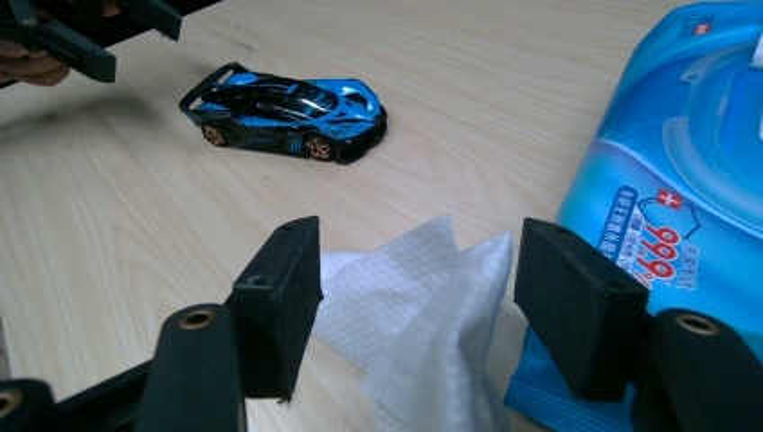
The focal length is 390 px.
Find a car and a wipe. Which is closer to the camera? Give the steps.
Car: pixel (288, 110), depth ≈ 26.8 cm
Wipe: pixel (423, 270), depth ≈ 16.7 cm
Compare the depths: 16.7 < 26.8
Closer: wipe
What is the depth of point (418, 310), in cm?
16.2
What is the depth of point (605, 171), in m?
0.140
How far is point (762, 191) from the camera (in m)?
0.120
